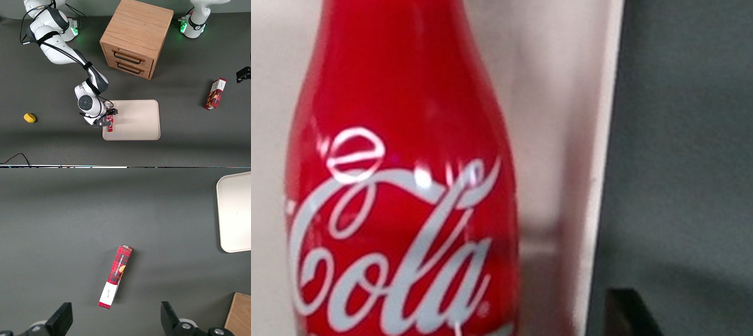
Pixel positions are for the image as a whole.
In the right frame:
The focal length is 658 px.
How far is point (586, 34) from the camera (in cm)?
17.4
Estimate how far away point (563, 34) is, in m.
0.175
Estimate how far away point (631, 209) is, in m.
0.177
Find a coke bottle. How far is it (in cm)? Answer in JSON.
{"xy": [400, 212], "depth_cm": 13.0}
